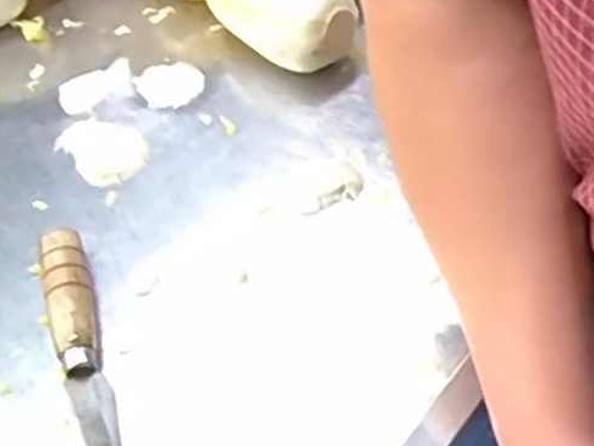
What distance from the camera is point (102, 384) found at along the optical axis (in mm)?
448

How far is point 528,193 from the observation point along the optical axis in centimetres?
32.6

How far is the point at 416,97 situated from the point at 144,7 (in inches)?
15.23

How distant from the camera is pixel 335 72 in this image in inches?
23.25

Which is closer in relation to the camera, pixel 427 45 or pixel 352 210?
pixel 427 45

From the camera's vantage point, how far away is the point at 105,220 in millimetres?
536

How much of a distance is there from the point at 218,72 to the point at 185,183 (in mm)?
101

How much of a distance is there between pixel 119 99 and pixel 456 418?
34.3 centimetres

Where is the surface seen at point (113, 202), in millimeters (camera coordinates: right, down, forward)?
(-122, -14, 544)

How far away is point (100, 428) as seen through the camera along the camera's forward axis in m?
0.439

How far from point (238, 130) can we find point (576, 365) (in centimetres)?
31.4

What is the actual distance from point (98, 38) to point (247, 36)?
139mm

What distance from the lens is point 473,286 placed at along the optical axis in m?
0.329

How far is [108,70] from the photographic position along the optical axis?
0.615 meters

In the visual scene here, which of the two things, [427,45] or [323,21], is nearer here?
[427,45]

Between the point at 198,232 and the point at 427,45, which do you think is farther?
the point at 198,232

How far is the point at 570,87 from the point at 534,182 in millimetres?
83

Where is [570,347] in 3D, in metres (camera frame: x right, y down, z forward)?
(0.113, 0.051, 0.331)

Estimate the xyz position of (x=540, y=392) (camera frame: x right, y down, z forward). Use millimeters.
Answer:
(101, 70, 331)

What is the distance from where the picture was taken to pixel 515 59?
32.2 cm

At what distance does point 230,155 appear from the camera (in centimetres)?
56.3
